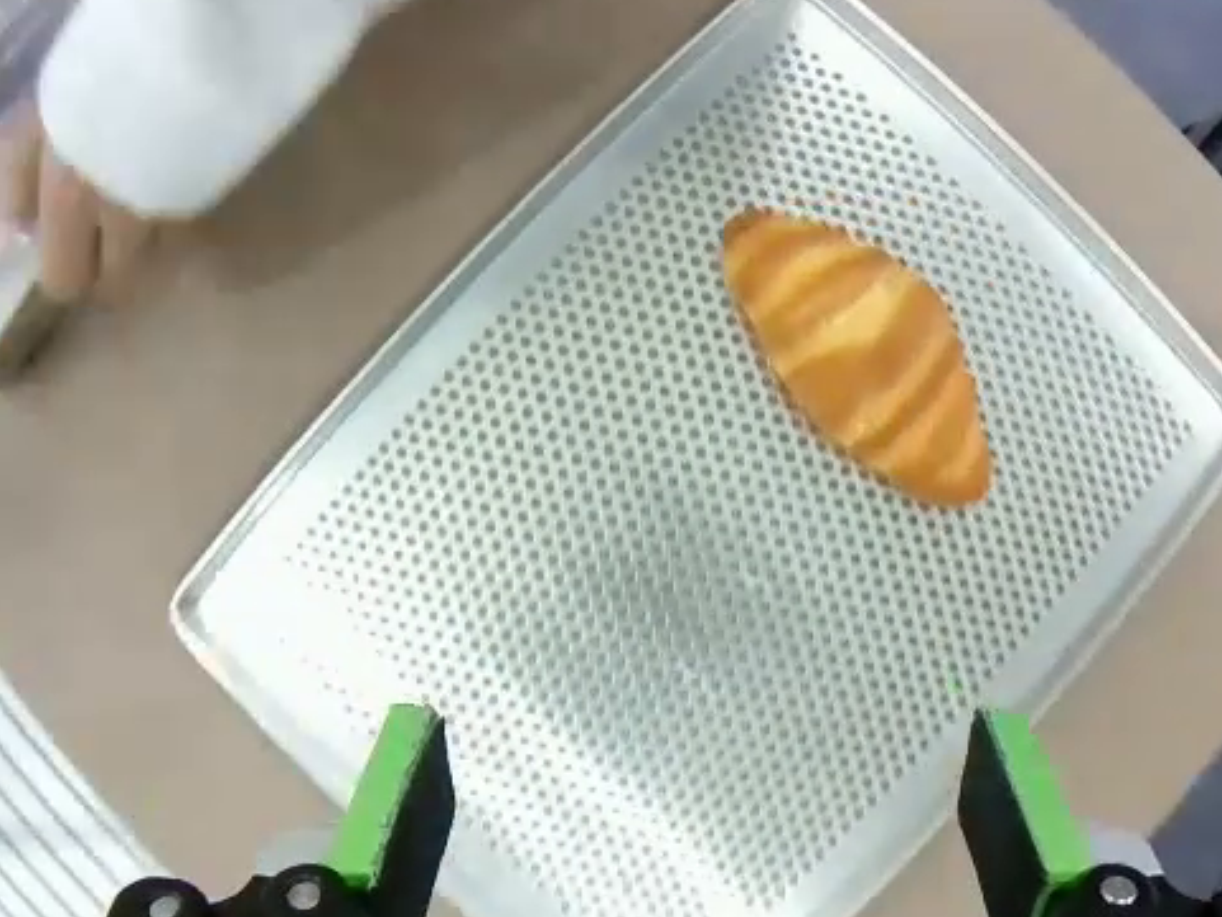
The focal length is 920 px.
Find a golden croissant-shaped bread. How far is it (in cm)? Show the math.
Location: (852, 328)
Edge pixels: (776, 214), (968, 501)
Apparent size = sqrt((968 - 776)**2 + (501 - 214)**2) = 345 px
Real size ~ 13.5 cm
Depth = focal length * real size / apparent size = 920 * 13.5 / 345 = 36.0 cm
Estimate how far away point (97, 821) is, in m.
0.49
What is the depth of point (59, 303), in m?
0.36
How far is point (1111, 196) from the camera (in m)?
0.39
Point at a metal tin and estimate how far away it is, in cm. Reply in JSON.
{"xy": [707, 654], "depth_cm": 37.5}
